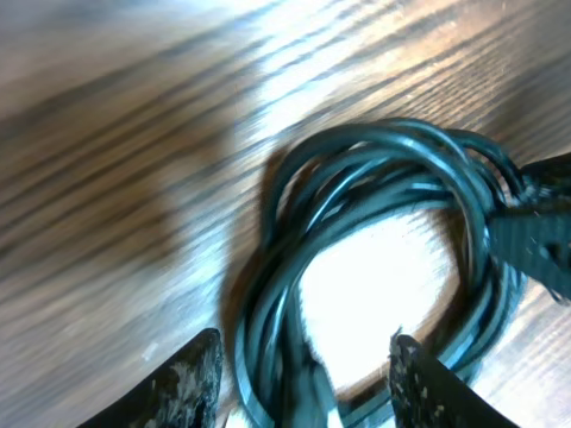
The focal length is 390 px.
Question: For this image, determine the depth of pixel <560, 111>.
Answer: Approx. 13.3 centimeters.

Question: What's the distance to pixel <560, 391> from the camera position?
Answer: Approx. 20.6 centimeters.

Question: From pixel <211, 382>, how far is pixel <560, 391>?
Answer: Approx. 21.9 centimeters.

Question: In this picture, how far from the camera is pixel <552, 131>?
Answer: Approx. 13.5 centimeters.

Question: Estimate the distance that separates pixel <560, 111> and pixel <0, 202>.
Answer: Approx. 17.4 centimeters.

